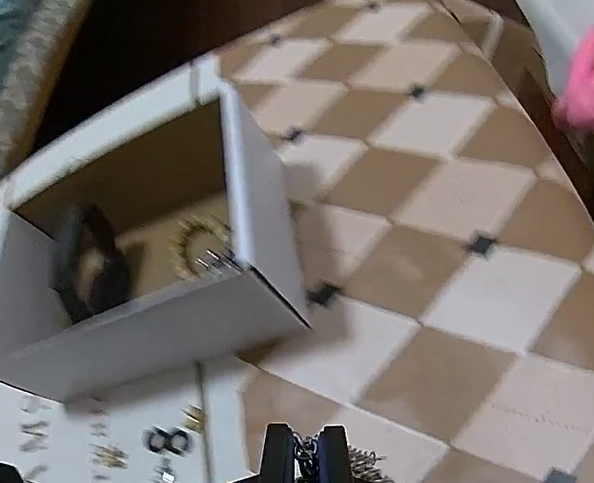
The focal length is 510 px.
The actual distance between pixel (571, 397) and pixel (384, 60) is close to 250 mm.
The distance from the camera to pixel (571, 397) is 184 mm.
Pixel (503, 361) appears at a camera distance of 206 mm.
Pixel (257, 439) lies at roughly 231 mm from the camera.
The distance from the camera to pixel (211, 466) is 233 mm.
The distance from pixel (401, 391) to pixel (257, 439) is 74 mm.
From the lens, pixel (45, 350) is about 227 mm away.
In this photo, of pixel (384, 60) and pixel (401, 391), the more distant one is pixel (384, 60).
